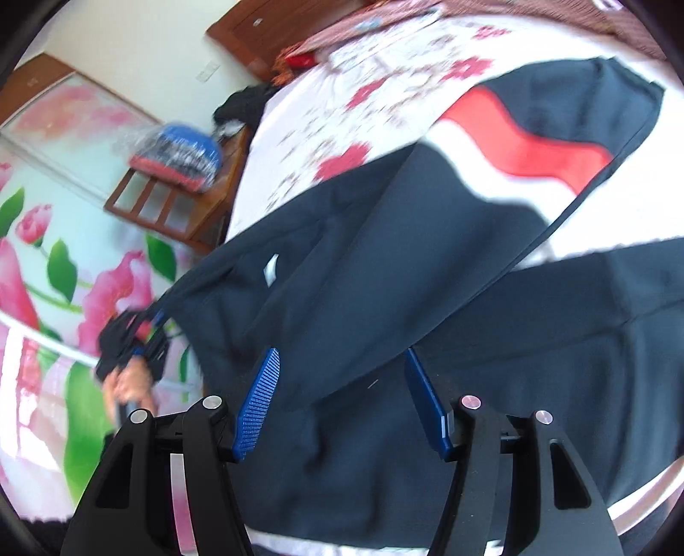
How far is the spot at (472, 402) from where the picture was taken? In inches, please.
2.8 inches
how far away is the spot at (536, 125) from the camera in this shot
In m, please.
0.169 meters
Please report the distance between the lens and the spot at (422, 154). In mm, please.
196 millimeters
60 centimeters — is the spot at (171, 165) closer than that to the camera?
No
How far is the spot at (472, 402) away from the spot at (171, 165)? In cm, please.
130.7 centimeters
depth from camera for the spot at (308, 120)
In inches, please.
21.9 inches
